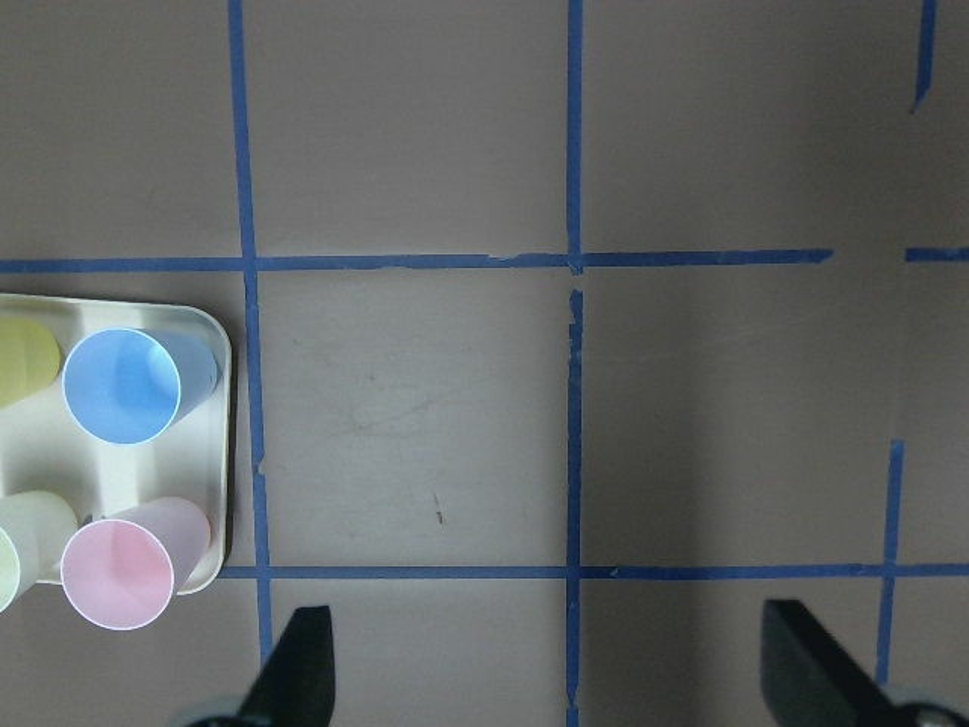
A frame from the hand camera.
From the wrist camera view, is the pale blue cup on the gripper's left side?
Yes

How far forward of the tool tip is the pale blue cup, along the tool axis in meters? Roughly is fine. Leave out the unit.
0.34

